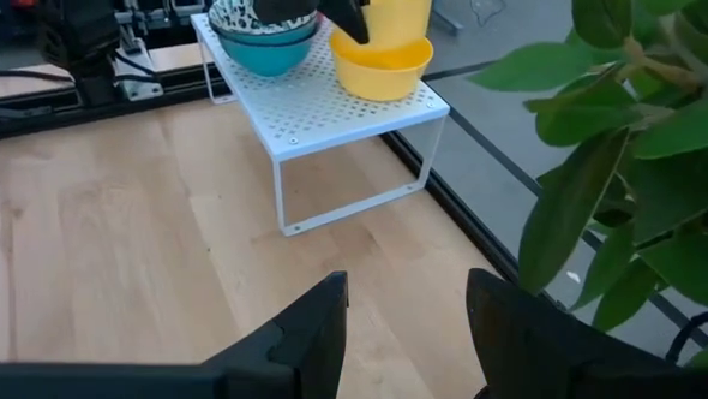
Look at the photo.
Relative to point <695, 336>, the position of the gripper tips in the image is higher.
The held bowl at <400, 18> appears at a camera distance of 39.6 cm.
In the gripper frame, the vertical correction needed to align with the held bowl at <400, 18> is 10.8 cm up.
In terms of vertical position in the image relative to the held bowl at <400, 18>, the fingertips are further down.
